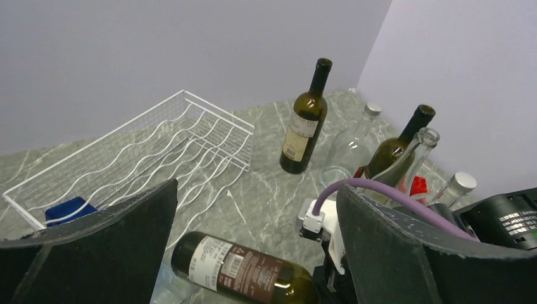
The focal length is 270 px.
[request] If a marble started at the cap at x=463, y=183 and rolled straight toward the left edge of the photo, would it cross the photo's centre line?
[reply] Yes.
[request] If the cap at x=463, y=183 were reflected across the gripper in the camera view, which side of the gripper would it end up on, right or left?
[reply] Left.
[request] If this photo were rotated a quarter turn clockwise, which part would the wine bottle at x=392, y=147 end up in, bottom or top?
[reply] Bottom.
[request] If I flick the wine bottle at x=392, y=147 sideways toward whichever left-or-right border of the image is farthest, does it go right or left?
[reply] Left.
